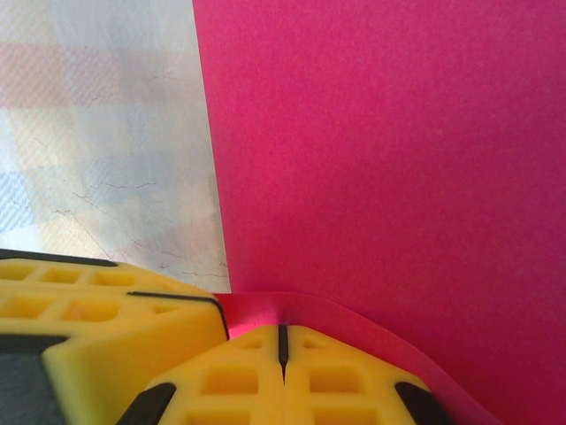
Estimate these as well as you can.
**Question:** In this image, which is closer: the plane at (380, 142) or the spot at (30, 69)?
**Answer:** The plane at (380, 142) sits closer.

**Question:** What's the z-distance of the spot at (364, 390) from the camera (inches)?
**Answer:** I'd estimate 2.5 in.

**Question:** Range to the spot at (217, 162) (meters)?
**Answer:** Somewhere near 0.092 m.

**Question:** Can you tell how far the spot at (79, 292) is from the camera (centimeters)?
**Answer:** Its depth is about 7.9 cm.

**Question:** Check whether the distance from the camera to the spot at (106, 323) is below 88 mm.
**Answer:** yep

